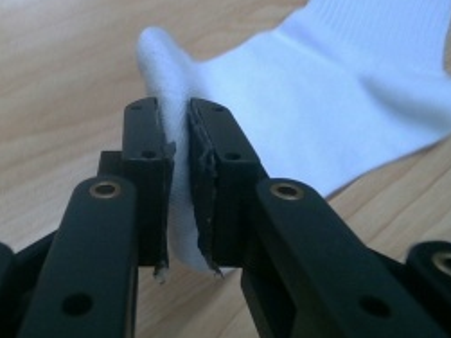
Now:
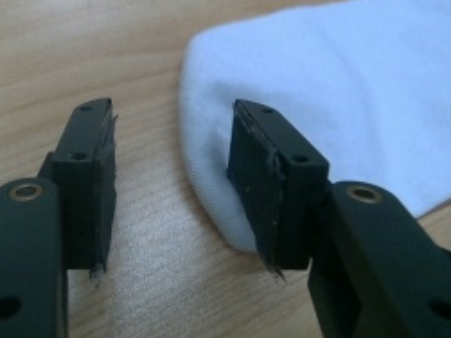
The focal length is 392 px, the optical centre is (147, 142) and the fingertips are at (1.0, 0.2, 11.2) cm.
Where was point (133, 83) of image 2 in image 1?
[23, 166]
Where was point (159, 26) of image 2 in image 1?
[45, 104]
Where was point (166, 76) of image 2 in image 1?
[50, 154]
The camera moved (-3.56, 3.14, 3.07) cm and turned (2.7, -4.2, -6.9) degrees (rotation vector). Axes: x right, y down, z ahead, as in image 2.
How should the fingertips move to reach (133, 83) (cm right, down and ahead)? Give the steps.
Match in image 1: (23, 166)
Lens distortion: small
With the camera's turn undone = (23, 166) rotated by (-2.7, 4.2, 6.9) degrees = (51, 171)
Parallax in y = 171 - 83 = 88 px
Pixels from centre = 171 - 142 = 29 px
Depth = (focal length * move down - pixels from centre * move ahead) / parallax = (392 * 3.14 - 29 * 3.07) / 88 = (1230.88 - 89.03) / 88 = 1141.85 / 88 = 13.0 cm
Right of the camera = (x - centre x) * depth / focal length = (133 - 147) * 13.0 / 392 = -0.5 cm
Down from the camera = (y - centre y) * depth / focal length = (83 - 142) * 13.0 / 392 = -2.0 cm
Offset = (right, down, depth) - fingertips = (-0.5, -2.0, 13.0) - (1.0, 0.2, 11.2) = (-1.5, -2.2, 1.8) cm
If I closed now, would that point be between the fingertips? no
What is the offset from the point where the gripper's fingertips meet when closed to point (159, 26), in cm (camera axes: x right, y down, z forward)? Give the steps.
Match in image 1: (45, 104)
Lens distortion: small
With the camera's turn undone = (45, 104) rotated by (-2.7, 4.2, 6.9) degrees = (80, 113)
Parallax in y = 113 - 26 = 87 px
Pixels from centre = 113 - 142 = -29 px
Depth = (focal length * move down - pixels from centre * move ahead) / parallax = (392 * 3.14 - (-29) * 3.07) / 87 = (1230.88 - (-89.03)) / 87 = 1319.91 / 87 = 15.2 cm
Right of the camera = (x - centre x) * depth / focal length = (159 - 147) * 15.2 / 392 = 0.5 cm
Down from the camera = (y - centre y) * depth / focal length = (26 - 142) * 15.2 / 392 = -4.5 cm
Offset = (right, down, depth) - fingertips = (0.5, -4.5, 15.2) - (1.0, 0.2, 11.2) = (-0.5, -4.7, 4.0) cm
If I closed now, would that point be between the fingertips? no
